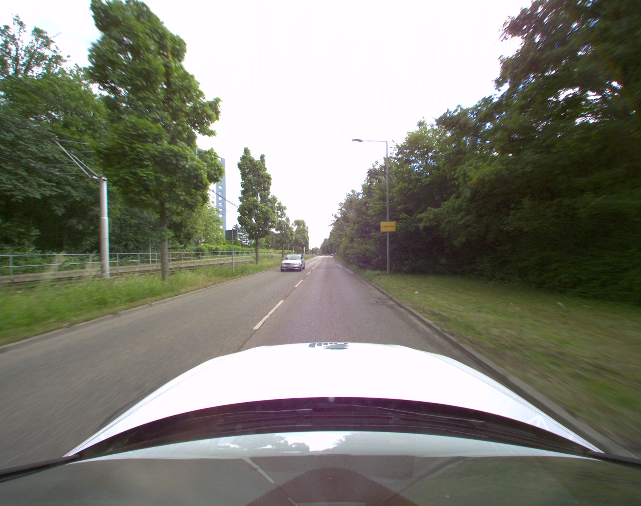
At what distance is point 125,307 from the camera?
6.32 meters

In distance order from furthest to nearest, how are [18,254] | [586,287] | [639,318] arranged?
1. [18,254]
2. [586,287]
3. [639,318]

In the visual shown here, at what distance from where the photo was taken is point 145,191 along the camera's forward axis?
8.65 m

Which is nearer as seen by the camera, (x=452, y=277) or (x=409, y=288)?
(x=409, y=288)

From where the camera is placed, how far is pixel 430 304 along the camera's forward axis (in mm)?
6129

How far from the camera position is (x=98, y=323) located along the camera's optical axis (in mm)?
5255

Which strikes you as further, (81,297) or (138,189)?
(138,189)

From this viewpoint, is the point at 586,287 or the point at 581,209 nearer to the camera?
the point at 581,209

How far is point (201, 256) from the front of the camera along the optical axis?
36.7 m

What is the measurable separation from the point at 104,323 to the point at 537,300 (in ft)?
35.2

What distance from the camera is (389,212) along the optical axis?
1577cm

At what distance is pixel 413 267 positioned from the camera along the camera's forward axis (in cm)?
1478

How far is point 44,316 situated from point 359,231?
19887 mm

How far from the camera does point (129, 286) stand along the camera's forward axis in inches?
292

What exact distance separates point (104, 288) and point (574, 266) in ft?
45.1

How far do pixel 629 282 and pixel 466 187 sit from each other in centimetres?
491

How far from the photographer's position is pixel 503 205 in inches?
385

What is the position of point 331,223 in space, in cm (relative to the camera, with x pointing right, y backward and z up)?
(162, -5564, 632)

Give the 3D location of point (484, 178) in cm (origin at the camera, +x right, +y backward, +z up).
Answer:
(451, -678, 203)

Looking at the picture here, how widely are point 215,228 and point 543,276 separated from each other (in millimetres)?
78946

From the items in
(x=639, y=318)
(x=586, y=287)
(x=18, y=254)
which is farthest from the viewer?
(x=18, y=254)

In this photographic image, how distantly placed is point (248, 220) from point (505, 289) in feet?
60.7

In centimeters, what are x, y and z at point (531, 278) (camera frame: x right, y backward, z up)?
(750, -871, -95)
